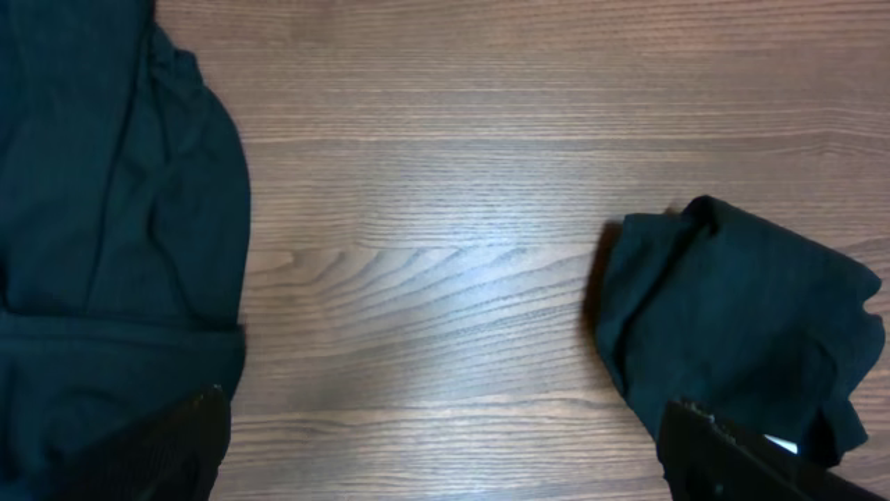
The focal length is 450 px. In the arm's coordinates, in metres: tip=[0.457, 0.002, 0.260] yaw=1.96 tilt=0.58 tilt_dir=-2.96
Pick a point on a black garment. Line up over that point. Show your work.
Black garment: at (737, 329)
Spot straight below the gripper: (400, 330)
Error right in the picture ≈ 0.257 m
Error up in the picture ≈ 0.003 m
Picture right, in the arm's axes = (cos(yaw), sin(yaw)) = (cos(1.96), sin(1.96)) = (-0.379, 0.925)
Picture up, in the arm's axes = (-sin(yaw), cos(yaw)) = (-0.925, -0.379)
Move = error right × picture right + error up × picture up = 0.257 × (-0.379, 0.925) + 0.003 × (-0.925, -0.379) = (-0.100, 0.237) m
New position = tip + move = (0.457, 0.002) + (-0.100, 0.237) = (0.357, 0.239) m
Length of the move = √((-0.100)² + 0.237²) = 0.257 m
Lined up already (within 0.02 m)? 0.257 ≥ 0.02, so no
